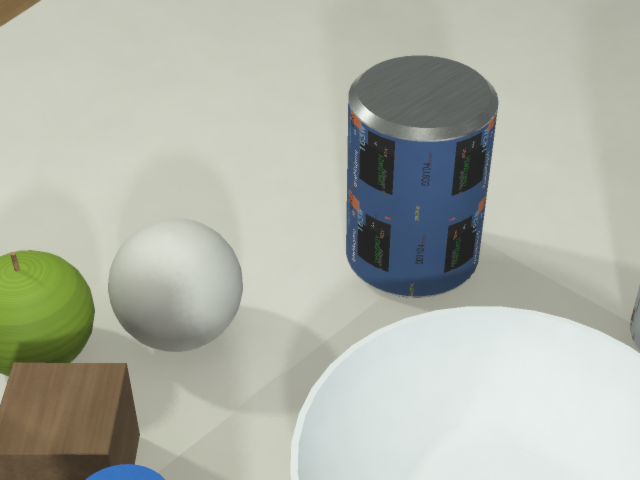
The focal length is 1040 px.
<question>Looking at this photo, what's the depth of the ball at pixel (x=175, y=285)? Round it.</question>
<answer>49 centimeters</answer>
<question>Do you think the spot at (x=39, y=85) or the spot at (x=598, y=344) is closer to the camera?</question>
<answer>the spot at (x=598, y=344)</answer>
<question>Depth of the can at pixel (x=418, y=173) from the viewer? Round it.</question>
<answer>50 centimeters</answer>
